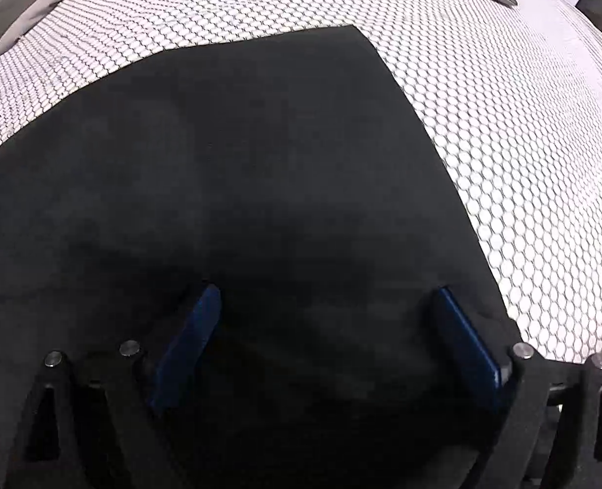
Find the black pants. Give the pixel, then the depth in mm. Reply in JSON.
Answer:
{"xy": [246, 189], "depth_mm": 124}

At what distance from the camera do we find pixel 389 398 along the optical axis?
0.314ft

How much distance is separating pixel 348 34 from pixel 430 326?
0.610ft

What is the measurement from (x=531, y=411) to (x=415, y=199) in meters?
0.10

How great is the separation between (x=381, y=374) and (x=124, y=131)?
16.2 cm

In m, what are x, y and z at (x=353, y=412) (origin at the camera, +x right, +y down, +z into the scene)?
(0.017, 0.059, 0.094)

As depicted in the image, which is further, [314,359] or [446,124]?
[446,124]

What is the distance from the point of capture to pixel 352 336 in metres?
0.11

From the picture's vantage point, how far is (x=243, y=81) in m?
0.15

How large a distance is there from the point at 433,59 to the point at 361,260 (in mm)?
172

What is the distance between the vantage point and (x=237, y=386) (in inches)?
3.82

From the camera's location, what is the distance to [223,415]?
0.09 m

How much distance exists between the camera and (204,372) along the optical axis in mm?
98

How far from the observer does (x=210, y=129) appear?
0.13 meters

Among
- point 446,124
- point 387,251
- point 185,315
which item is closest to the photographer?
point 185,315

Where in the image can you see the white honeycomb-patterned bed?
(532, 117)

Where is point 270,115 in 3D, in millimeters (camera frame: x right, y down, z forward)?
(-16, -62, 138)

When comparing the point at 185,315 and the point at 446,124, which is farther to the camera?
the point at 446,124

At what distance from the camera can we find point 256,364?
0.331 feet
